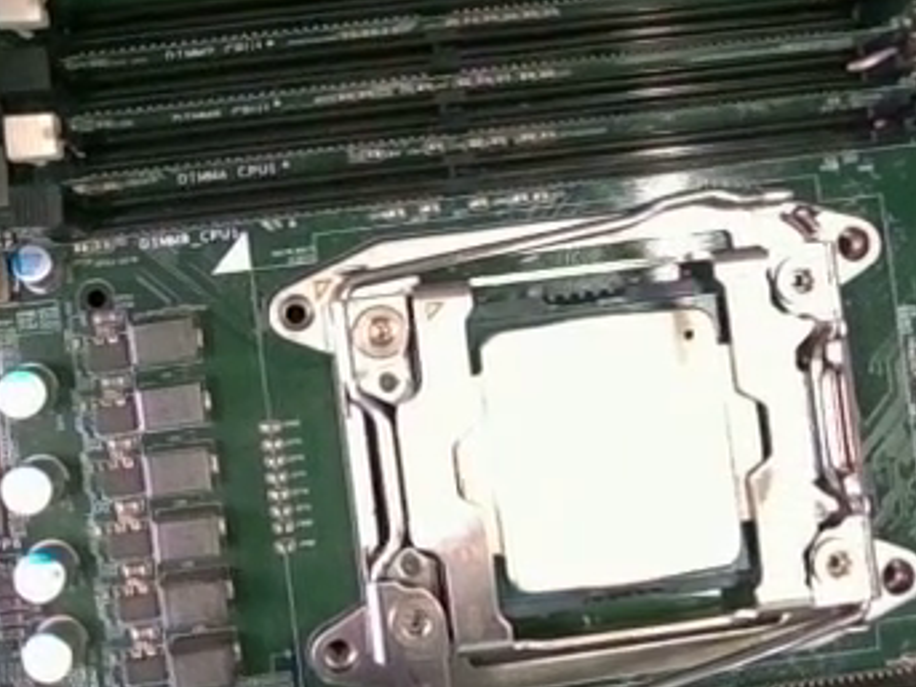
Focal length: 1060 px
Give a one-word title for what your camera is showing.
Motherboard
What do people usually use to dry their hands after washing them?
A towel
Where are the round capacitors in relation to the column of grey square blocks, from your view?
The round capacitors are to the left of the grey square blocks.
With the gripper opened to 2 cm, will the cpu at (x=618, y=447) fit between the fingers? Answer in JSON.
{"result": false}
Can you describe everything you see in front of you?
I'm looking down at a green circuit board with a processor held in a shiny metal frame. Dark memory slots run across the top, and a column of grey blocks and round silver-topped capacitors lines the left side.
